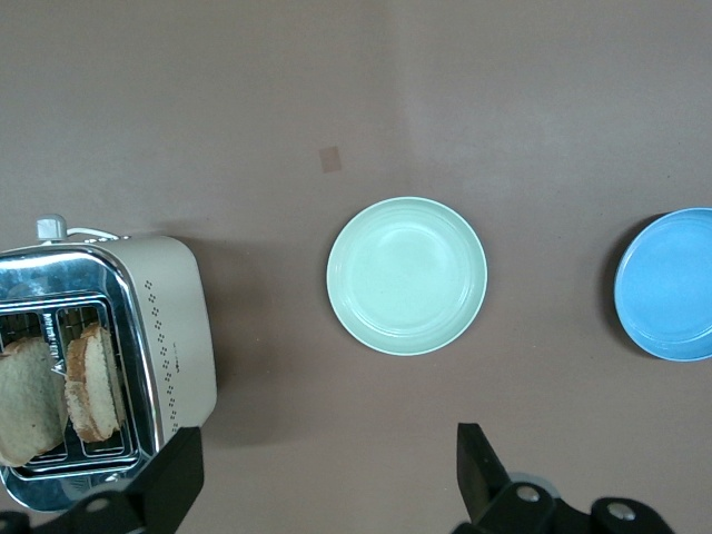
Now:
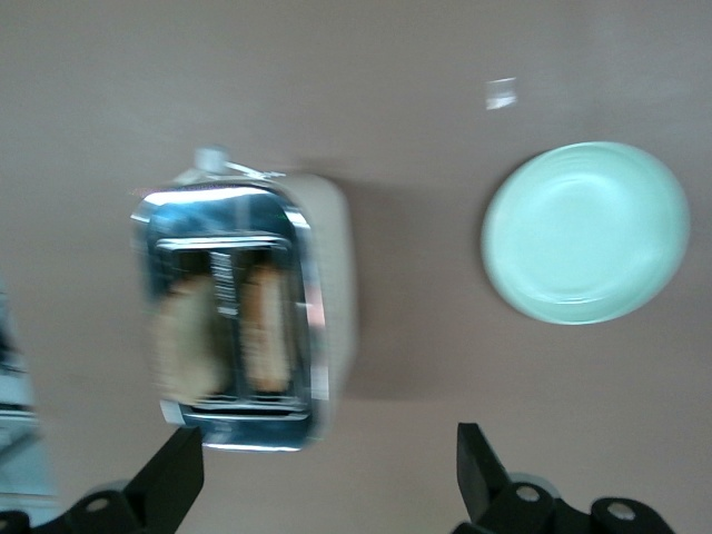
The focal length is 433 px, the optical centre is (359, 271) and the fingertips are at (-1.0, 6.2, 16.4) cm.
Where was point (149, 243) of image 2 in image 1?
out of view
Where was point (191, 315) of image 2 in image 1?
[16, 375]
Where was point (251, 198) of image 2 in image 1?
[74, 262]
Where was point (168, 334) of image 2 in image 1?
out of view
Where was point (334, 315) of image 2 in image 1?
[165, 363]
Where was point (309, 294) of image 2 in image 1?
[135, 345]
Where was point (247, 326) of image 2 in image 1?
[71, 379]
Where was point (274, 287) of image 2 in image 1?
[98, 341]
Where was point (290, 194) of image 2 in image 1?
[111, 255]
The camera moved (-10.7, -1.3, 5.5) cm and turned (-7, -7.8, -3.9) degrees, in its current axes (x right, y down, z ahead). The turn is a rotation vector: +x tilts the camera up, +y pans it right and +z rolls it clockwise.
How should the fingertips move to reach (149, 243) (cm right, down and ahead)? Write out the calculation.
In image 1: out of view, so can't triangulate
Estimated depth ≈ 35.6 cm
Right of the camera ≈ -17.4 cm
Down from the camera ≈ -2.4 cm
From the fingertips = (right, down, depth) - fingertips = (-17.4, -2.4, 35.6) - (-1.0, 6.2, 16.4) = (-16.4, -8.6, 19.2) cm
Would the fingertips close on that exact spot? no
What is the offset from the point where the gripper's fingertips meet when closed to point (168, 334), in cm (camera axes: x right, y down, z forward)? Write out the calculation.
In image 1: out of view, so can't triangulate
Estimated depth ≈ 33.1 cm
Right of the camera = (x - centre x) · depth / focal length = (168 - 359) · 33.1 / 433 = -14.6 cm
Down from the camera = (y - centre y) · depth / focal length = (334 - 271) · 33.1 / 433 = 4.8 cm
From the fingertips = (right, down, depth) - fingertips = (-14.6, 4.8, 33.1) - (-1.0, 6.2, 16.4) = (-13.6, -1.4, 16.7) cm
Would the fingertips close on that exact spot? no
